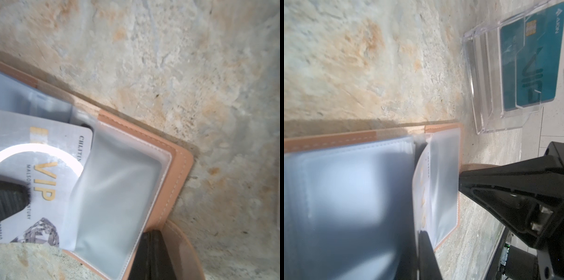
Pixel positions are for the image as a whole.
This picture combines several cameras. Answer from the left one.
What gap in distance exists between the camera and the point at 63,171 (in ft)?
0.335

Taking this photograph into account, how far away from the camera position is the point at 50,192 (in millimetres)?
105

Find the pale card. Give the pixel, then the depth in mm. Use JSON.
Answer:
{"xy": [31, 150], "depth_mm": 98}

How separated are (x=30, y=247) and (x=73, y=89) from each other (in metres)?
0.131

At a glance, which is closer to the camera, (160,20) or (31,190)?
(160,20)

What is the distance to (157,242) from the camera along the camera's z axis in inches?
3.12

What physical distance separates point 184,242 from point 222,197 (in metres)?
0.035

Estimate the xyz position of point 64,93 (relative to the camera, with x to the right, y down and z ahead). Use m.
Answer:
(-0.047, -0.027, 0.104)

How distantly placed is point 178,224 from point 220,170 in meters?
0.041

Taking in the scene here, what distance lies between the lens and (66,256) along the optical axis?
0.416 feet

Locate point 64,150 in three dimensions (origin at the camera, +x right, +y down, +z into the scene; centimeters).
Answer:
(-4.5, 0.6, 9.8)

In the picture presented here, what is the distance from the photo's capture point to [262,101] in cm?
7.2

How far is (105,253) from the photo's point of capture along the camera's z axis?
109 millimetres

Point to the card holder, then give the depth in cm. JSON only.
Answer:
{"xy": [181, 164], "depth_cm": 8.6}

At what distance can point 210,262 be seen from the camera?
0.296 feet

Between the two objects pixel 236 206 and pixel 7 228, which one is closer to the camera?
pixel 236 206

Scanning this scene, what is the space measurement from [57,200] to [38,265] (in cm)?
7.9

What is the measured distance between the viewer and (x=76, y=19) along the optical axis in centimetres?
9.6
